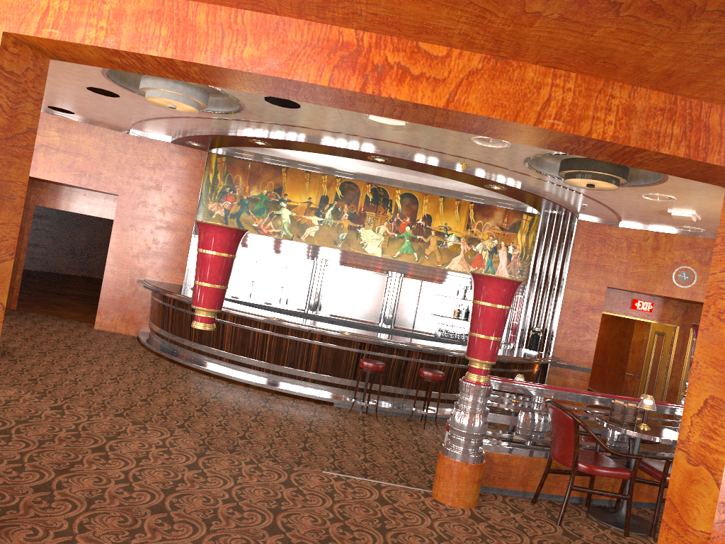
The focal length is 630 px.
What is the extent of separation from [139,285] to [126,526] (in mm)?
7911

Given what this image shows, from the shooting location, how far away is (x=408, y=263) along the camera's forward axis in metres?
11.6

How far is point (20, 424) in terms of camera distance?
14.3ft

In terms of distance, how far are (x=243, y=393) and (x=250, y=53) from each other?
6.82 metres

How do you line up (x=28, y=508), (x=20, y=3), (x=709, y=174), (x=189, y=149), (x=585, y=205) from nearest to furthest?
(x=20, y=3), (x=709, y=174), (x=28, y=508), (x=585, y=205), (x=189, y=149)

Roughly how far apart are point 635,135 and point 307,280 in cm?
995

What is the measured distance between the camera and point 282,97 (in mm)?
2314

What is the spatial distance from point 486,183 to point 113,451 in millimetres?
6875

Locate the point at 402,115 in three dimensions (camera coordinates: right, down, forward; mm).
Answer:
(143, -593, 2249)

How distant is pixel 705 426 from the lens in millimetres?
2300

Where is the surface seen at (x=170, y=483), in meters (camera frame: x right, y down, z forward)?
(-1.17, 1.23, 3.82)

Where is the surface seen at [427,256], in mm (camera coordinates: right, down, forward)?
(1217, -445, 11662)

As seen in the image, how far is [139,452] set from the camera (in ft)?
14.0

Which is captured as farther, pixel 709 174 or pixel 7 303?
pixel 7 303

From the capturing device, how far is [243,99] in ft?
24.0

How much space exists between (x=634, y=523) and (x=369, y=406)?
14.6ft

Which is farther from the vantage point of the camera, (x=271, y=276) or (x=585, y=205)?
(x=271, y=276)

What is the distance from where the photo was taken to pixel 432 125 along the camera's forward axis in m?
2.32

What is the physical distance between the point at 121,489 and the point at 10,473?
62cm

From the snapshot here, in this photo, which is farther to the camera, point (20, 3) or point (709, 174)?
point (709, 174)

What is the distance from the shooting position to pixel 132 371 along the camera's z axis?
8.46m

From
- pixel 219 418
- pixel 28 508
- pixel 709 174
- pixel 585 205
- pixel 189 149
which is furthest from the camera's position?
pixel 189 149

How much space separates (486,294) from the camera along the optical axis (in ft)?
14.3
